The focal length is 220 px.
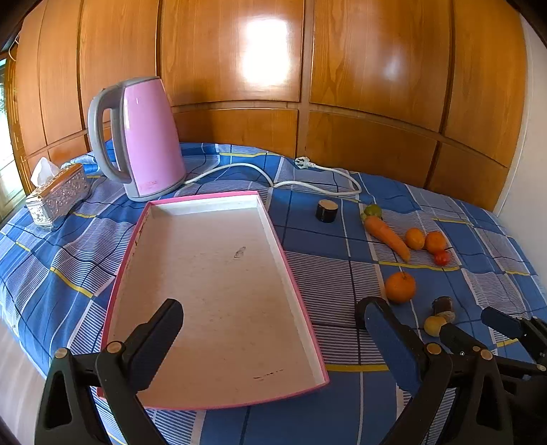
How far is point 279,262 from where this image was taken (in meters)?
0.245

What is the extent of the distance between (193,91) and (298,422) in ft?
2.095

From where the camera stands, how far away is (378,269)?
0.269 m

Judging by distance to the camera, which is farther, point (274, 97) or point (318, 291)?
point (274, 97)

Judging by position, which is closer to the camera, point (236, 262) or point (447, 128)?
point (236, 262)

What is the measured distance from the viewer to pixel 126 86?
25.8 cm

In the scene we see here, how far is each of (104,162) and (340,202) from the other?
0.424 meters

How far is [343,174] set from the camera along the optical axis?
48.3cm

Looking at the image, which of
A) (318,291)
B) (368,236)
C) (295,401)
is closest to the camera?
(295,401)

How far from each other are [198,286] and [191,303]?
0.024 meters

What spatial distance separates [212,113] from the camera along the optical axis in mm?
494

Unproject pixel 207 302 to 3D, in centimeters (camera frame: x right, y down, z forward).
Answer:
(-6.8, 8.3, 21.0)

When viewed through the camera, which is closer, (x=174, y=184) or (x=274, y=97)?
(x=174, y=184)

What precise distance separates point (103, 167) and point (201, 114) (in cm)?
30.3

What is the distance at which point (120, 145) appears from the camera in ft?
0.998

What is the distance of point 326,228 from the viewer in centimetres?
33.7

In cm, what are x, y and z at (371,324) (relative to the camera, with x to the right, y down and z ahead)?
(5.0, 5.1, 9.5)

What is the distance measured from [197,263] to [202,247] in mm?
28

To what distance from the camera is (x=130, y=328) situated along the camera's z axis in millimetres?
169

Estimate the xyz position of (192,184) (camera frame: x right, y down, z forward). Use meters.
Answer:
(-0.165, -0.079, 0.424)

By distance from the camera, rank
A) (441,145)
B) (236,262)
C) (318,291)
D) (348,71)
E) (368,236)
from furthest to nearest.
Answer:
1. (441,145)
2. (348,71)
3. (368,236)
4. (236,262)
5. (318,291)

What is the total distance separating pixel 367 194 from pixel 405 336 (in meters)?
0.405

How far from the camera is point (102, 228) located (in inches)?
12.02
